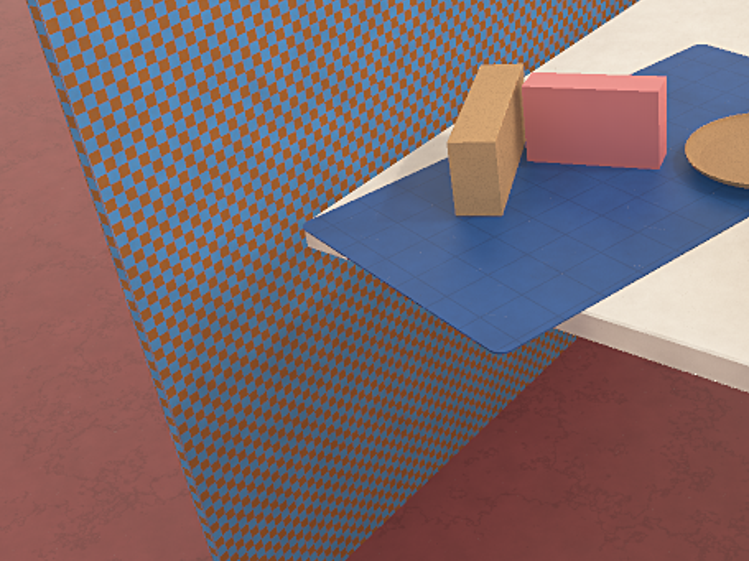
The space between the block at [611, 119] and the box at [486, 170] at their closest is 8 mm.
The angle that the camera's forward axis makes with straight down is 58°.
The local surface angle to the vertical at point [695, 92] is 90°.
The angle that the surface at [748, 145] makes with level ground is 0°.
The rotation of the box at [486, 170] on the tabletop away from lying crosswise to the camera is 76°.
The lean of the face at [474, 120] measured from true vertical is 90°.
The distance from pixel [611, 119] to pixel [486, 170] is 141 mm.
